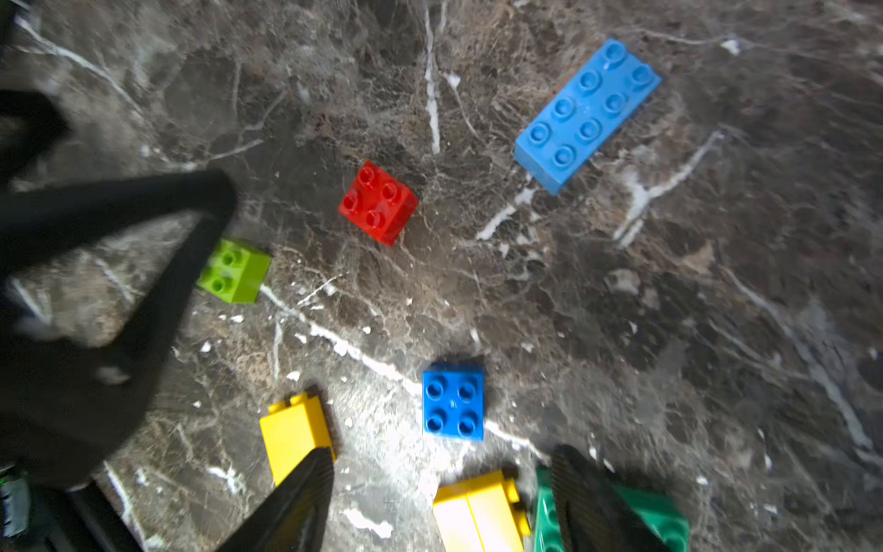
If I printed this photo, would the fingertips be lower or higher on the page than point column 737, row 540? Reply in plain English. The fingertips are higher in the photo.
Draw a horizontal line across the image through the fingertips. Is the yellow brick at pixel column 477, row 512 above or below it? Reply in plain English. The yellow brick at pixel column 477, row 512 appears below the fingertips in the image.
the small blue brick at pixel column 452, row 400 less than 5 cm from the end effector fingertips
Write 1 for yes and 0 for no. 0
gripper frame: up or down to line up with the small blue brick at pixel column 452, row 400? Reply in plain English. For pointing at the small blue brick at pixel column 452, row 400, the required vertical shift in gripper coordinates is down.
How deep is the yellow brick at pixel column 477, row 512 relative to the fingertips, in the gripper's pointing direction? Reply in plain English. Only counting the approach direction, the yellow brick at pixel column 477, row 512 is forward of the fingertip plane by 3.0 cm.
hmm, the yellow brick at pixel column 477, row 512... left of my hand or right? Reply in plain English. The yellow brick at pixel column 477, row 512 lies to the gripper's right.
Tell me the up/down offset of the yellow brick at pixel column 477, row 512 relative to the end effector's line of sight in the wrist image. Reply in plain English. In the tool frame, the yellow brick at pixel column 477, row 512's up/down displacement from the approach line is 8.0 cm down.
